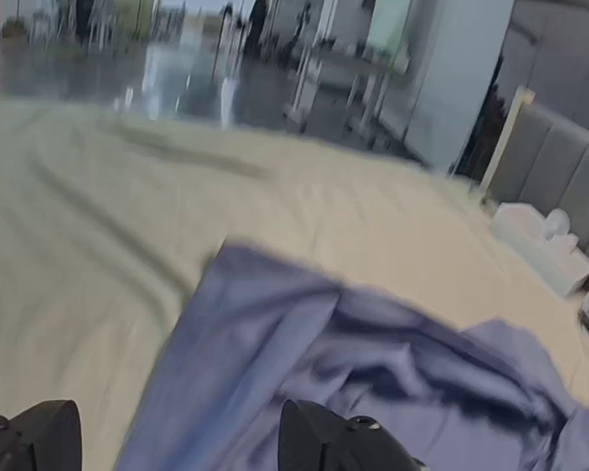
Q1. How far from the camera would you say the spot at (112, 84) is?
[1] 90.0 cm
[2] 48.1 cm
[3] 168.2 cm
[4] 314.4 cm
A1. [4] 314.4 cm

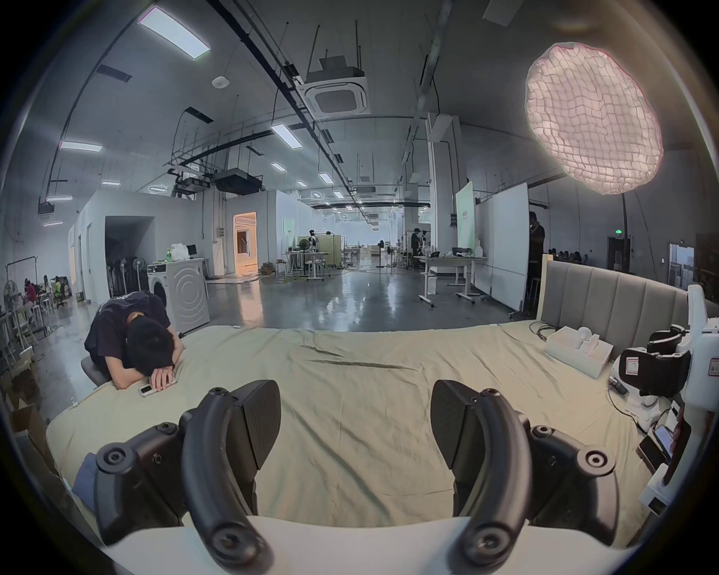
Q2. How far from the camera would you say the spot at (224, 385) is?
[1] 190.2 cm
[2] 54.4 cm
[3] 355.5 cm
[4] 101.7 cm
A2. [2] 54.4 cm

